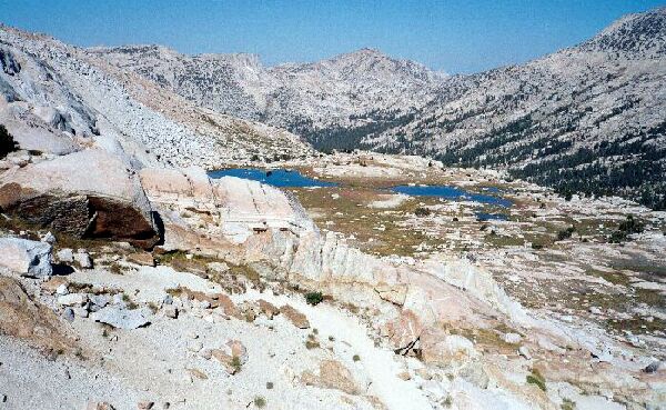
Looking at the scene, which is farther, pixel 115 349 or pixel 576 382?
pixel 576 382

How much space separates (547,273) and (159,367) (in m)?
63.8

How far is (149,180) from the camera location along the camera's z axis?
3716 centimetres

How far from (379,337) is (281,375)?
29.6 ft

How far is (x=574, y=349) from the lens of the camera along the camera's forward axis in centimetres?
3388

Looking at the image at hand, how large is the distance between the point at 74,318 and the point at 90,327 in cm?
77

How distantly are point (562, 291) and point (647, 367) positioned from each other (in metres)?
32.3

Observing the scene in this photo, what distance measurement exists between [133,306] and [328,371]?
10611mm

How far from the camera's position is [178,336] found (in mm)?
23484

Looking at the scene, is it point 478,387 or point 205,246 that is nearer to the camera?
point 478,387

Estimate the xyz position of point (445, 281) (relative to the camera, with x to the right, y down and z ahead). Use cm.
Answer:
(942, 640, 3925)

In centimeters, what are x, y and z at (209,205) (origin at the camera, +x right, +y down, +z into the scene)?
(-987, 0, 3744)

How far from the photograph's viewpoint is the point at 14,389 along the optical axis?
1586 cm

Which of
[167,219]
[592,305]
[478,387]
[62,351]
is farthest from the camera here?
[592,305]

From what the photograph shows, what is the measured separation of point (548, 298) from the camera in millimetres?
59688

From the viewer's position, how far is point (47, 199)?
2634cm

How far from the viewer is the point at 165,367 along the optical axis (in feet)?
69.4

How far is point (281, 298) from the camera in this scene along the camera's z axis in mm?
31891

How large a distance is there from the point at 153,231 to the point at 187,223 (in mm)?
4494

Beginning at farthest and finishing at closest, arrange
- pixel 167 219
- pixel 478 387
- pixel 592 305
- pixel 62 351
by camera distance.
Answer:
1. pixel 592 305
2. pixel 167 219
3. pixel 478 387
4. pixel 62 351

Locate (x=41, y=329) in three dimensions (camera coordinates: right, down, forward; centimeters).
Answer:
(-1174, 501, 1892)

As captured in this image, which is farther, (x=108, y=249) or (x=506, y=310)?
(x=506, y=310)

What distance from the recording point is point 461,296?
3650cm
